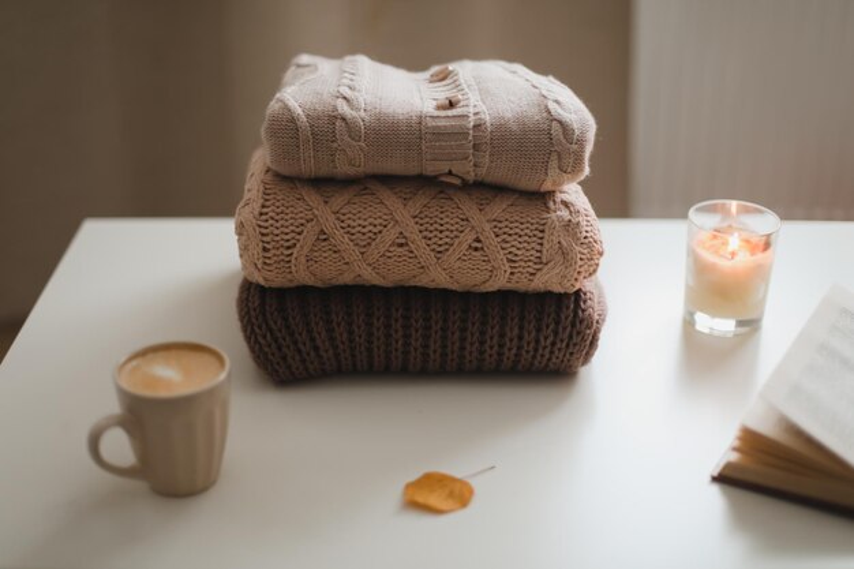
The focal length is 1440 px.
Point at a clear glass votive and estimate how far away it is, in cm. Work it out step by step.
Position in the image: (729, 265)
Edge pixels: (719, 334), (737, 199)
Size in the image = √((737 − 719)² + (334 − 199)²) = 136 px
Real size ≈ 11.3 cm
Distance from the camera = focal length × real size ÷ size in the image = 1440 × 11.3 ÷ 136 = 119.6 cm
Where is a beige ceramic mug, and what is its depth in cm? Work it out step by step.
Position in the image: (171, 416)
Edge pixels: (158, 493), (182, 341)
Size in the image = √((182 − 158)² + (493 − 341)²) = 154 px
Real size ≈ 10.5 cm
Distance from the camera = focal length × real size ÷ size in the image = 1440 × 10.5 ÷ 154 = 98.2 cm
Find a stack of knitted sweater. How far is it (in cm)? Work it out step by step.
Position in the image: (419, 221)
Edge pixels: (236, 227), (594, 219)
Size in the image = √((594 − 236)² + (227 − 219)²) = 358 px
Real size ≈ 27.0 cm
Distance from the camera = focal length × real size ÷ size in the image = 1440 × 27.0 ÷ 358 = 108.6 cm
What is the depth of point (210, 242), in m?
1.389
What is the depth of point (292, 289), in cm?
111.1
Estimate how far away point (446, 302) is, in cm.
111.6
